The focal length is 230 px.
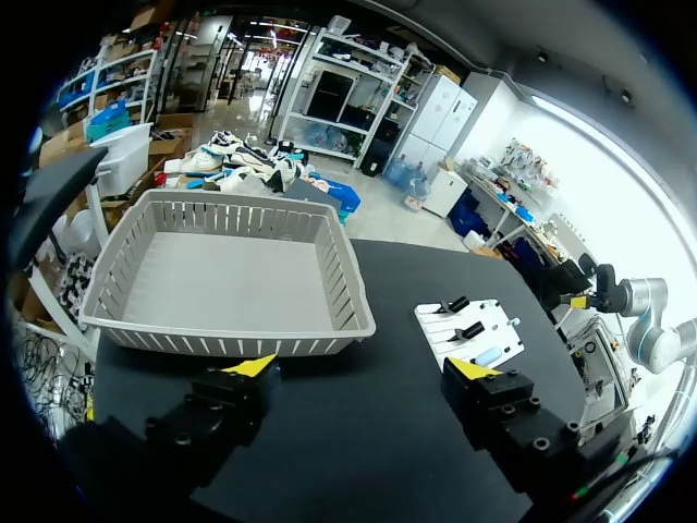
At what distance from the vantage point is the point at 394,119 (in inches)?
108.50

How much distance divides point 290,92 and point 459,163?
285.1 centimetres

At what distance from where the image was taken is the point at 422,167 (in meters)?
3.191

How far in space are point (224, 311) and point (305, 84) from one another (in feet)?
10.396

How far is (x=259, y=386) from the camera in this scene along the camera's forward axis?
2.97 inches

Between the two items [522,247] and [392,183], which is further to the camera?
[392,183]

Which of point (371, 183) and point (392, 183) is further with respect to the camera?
point (392, 183)

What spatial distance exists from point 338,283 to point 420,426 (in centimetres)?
23.0

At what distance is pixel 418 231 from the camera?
95.92 inches

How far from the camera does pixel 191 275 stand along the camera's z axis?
0.873 ft

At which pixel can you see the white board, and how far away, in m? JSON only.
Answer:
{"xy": [435, 325], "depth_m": 0.383}

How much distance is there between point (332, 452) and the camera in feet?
0.634

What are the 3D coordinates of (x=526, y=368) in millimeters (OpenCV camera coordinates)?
(386, 226, 414)

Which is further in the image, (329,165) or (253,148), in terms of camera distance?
(329,165)

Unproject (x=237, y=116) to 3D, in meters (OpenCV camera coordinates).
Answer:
(-2.481, -3.103, 3.202)

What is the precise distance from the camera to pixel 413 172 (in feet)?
9.676

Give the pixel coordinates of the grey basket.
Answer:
[230, 328]

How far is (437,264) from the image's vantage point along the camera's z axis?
0.545m

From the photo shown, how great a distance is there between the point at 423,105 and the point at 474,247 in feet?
6.973
